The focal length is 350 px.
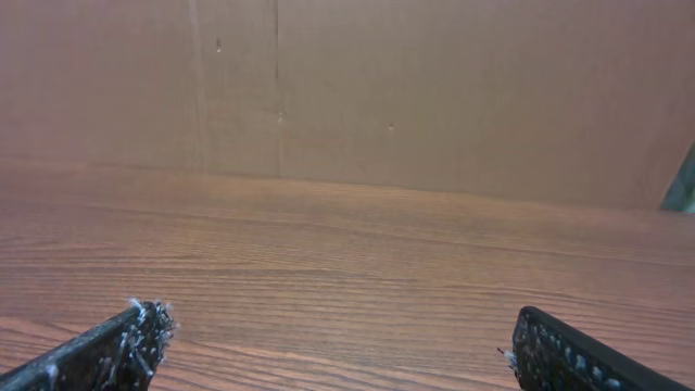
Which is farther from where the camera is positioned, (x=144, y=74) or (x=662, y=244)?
(x=144, y=74)

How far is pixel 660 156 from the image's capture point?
1.856 feet

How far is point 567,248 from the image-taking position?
0.475m

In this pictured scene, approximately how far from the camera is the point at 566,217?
0.554 m

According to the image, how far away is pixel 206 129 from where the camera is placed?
24.93 inches

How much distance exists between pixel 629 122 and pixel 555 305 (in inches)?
14.52

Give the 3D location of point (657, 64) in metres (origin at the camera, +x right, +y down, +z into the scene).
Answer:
(0.460, -0.190, 0.514)

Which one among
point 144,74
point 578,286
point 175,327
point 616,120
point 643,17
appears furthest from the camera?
point 144,74

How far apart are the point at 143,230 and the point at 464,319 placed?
414 millimetres

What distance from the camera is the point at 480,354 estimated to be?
0.311m

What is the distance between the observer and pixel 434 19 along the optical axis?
0.523 meters

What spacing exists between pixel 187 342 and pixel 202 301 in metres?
0.052

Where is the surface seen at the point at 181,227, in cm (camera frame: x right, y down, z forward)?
(-22.4, 4.6, 48.3)

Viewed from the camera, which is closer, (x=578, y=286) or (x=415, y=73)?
(x=578, y=286)

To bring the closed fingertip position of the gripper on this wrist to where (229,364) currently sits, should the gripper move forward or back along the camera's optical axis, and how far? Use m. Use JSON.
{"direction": "forward", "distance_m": 0.197}

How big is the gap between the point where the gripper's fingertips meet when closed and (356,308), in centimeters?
27.4

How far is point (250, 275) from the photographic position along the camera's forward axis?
1.304 feet

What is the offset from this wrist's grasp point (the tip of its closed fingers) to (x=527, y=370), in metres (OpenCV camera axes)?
(0.046, 0.010, -0.006)

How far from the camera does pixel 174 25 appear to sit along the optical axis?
1.861ft

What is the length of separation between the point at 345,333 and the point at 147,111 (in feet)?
1.792

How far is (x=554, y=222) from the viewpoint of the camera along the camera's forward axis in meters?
0.541

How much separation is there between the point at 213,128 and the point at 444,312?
1.623ft

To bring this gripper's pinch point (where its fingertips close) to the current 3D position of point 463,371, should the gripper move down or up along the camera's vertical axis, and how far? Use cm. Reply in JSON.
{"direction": "down", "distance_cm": 11.5}

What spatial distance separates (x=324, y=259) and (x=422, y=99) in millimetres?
312

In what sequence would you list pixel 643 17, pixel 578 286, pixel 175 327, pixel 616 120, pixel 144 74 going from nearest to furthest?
pixel 175 327 < pixel 578 286 < pixel 643 17 < pixel 616 120 < pixel 144 74

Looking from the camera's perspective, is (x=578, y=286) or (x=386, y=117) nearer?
(x=578, y=286)

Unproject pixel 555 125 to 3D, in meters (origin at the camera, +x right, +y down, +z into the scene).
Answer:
(0.340, -0.110, 0.565)
